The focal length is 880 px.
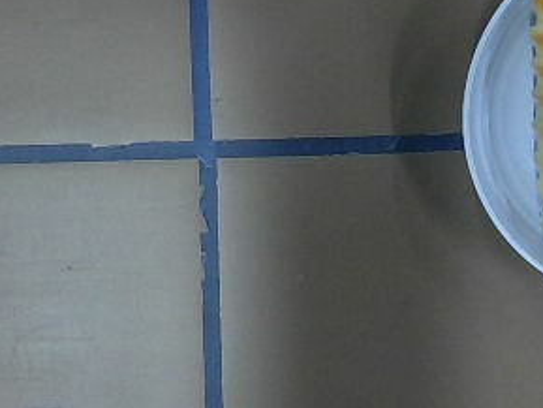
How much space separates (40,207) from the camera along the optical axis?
18.99 inches

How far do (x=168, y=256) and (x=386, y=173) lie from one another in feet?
0.420

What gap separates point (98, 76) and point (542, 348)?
0.291m

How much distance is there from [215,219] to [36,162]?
0.102m

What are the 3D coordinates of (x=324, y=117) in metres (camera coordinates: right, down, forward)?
(0.029, -0.047, 0.475)

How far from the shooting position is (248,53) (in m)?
0.466

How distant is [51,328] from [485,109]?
10.48 inches

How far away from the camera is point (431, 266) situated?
19.55 inches

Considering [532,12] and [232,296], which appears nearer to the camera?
[532,12]

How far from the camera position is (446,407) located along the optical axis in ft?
1.694

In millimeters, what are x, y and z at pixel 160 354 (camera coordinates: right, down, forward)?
(-62, 83, 502)

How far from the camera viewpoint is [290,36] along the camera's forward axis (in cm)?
46.5

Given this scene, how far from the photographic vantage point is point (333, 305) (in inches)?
19.65

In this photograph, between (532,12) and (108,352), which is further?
(108,352)

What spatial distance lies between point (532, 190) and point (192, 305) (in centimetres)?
19.7

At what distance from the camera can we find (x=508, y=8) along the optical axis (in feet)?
1.469

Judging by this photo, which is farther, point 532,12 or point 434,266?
point 434,266

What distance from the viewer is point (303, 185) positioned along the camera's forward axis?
48.3 cm

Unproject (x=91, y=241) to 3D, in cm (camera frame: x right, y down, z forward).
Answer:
(-9.9, 2.0, 48.7)

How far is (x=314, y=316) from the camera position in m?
0.500

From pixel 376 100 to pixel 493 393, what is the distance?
182 millimetres
